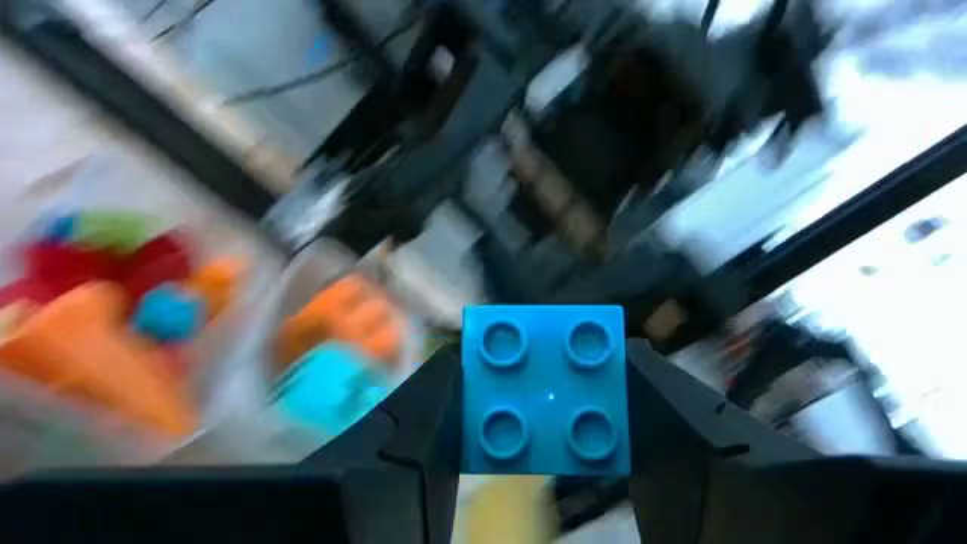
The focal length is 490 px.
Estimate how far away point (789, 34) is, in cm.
22.2
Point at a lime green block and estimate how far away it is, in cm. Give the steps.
Location: (112, 228)
Endpoints: (113, 250), (120, 210)
Span in the image = sqrt((120 - 113)**2 + (250 - 210)**2) = 41 px
Actual span ~ 2.8 cm
Depth = focal length * actual span / span in the image = 490 * 2.8 / 41 = 33.5 cm
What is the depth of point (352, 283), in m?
0.459
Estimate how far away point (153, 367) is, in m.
0.276
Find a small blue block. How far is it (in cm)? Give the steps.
Location: (546, 395)
Endpoints: (545, 306), (545, 473)
Span in the image = 473 - 306 = 167 px
Actual span ~ 3.1 cm
Depth = focal length * actual span / span in the image = 490 * 3.1 / 167 = 9.1 cm
